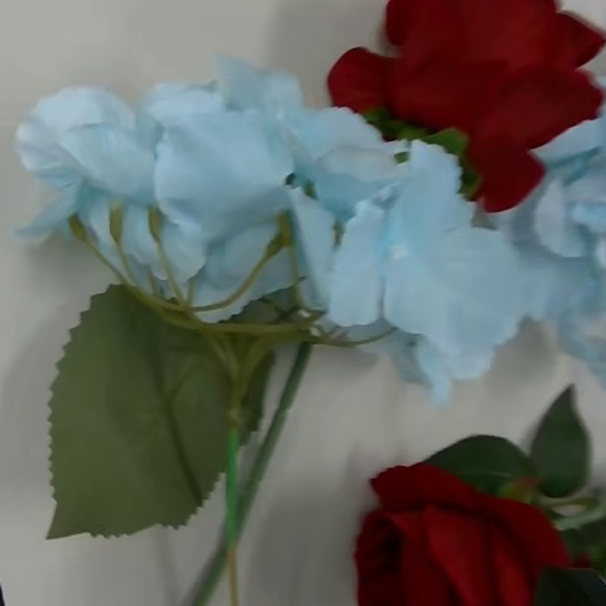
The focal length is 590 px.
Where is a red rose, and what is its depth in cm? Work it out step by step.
Position in the image: (478, 84)
Endpoints: (388, 3), (563, 132)
Size in pixels = √((563 - 388)² + (132 - 3)²) = 217 px
Actual size ≈ 8.4 cm
Distance = focal length · actual size / size in pixels = 590 · 8.4 / 217 = 22.8 cm
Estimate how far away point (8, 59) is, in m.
0.196
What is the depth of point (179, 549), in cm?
24.5
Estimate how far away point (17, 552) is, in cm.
21.9
